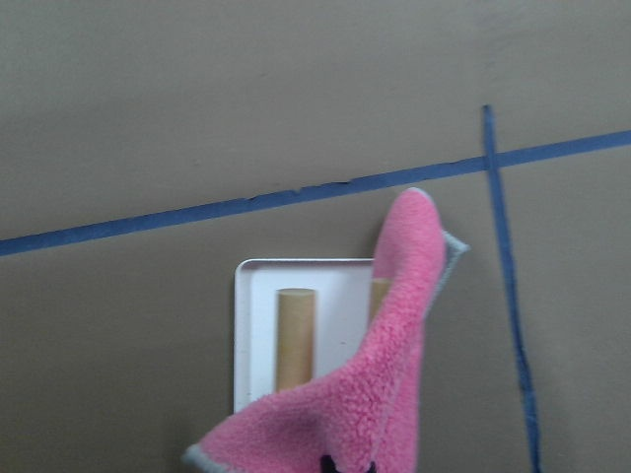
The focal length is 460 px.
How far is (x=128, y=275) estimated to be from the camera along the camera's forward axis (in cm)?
30.0

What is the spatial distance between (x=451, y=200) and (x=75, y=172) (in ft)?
0.82

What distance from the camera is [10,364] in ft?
0.97

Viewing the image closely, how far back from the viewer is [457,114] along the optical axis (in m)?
0.31

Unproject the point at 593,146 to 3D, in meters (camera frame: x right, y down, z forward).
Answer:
(0.192, -0.065, 0.317)

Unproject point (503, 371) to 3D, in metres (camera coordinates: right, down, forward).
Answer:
(0.130, 0.091, 0.318)

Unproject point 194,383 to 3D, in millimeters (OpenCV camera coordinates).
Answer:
(-80, 96, 304)

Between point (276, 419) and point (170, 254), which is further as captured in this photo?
point (170, 254)

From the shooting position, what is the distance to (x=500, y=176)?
0.31m

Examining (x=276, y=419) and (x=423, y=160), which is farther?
(x=423, y=160)

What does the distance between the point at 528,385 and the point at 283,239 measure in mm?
198

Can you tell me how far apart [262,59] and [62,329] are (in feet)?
0.72

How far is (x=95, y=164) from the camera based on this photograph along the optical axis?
29.7cm

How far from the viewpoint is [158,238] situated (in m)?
0.30

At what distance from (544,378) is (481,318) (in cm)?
6.3

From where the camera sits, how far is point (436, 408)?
31.5 centimetres

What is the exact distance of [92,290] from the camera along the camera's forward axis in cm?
29.9

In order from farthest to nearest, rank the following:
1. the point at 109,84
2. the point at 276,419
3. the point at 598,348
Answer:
the point at 598,348, the point at 109,84, the point at 276,419

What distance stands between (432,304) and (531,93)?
16.0 cm

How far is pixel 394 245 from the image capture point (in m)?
0.28

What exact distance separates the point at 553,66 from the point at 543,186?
8.3 cm

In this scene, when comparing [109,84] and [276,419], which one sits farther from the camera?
[109,84]

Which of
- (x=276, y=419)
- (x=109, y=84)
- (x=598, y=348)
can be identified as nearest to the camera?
(x=276, y=419)
